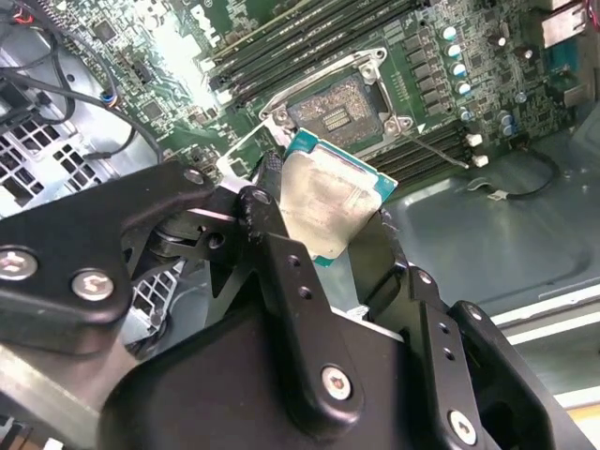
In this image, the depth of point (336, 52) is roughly 25.5 centimeters.
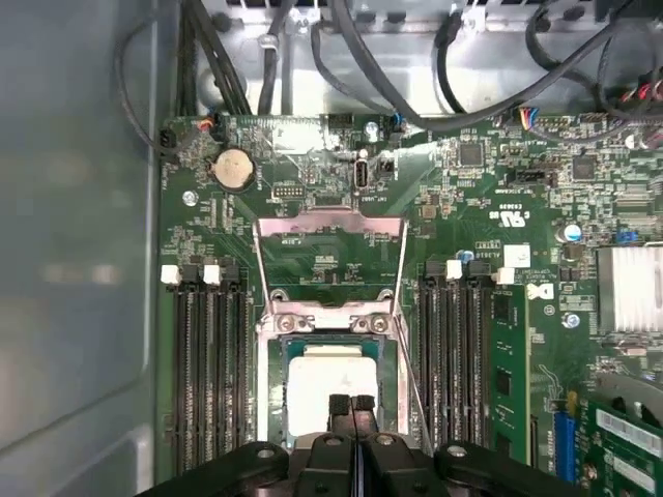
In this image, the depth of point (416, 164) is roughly 21.3 centimeters.
